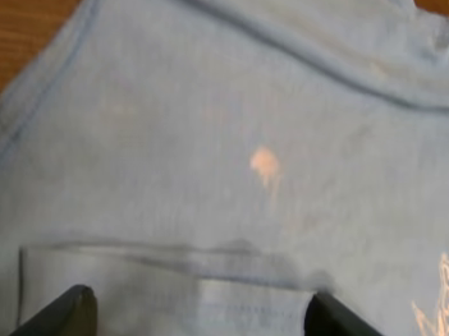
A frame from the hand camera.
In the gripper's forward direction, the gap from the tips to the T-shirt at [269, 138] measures 3.9 inches.
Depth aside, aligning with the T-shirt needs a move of 1.2 inches right and 0.0 inches up.
